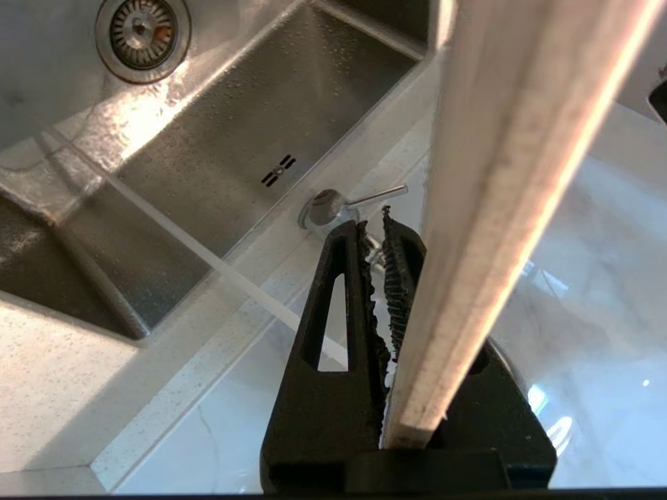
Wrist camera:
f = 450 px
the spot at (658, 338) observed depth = 0.52 m
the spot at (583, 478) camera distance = 0.47 m
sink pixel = (220, 125)
